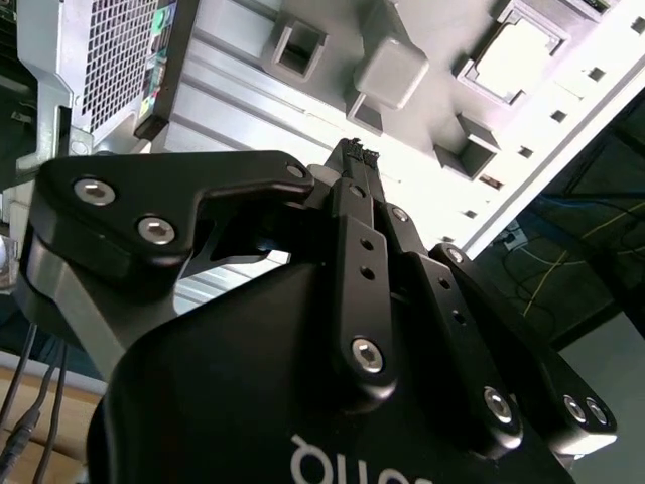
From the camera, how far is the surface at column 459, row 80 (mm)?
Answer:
315 mm or so.
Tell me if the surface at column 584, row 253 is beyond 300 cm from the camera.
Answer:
no
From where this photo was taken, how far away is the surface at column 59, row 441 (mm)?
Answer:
1056 mm from the camera.
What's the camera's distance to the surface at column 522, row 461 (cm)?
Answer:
Around 7.7 cm.
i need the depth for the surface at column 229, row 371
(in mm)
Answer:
It's 64 mm away.
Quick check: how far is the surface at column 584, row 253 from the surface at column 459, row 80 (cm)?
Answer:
The distance is about 138.5 cm.
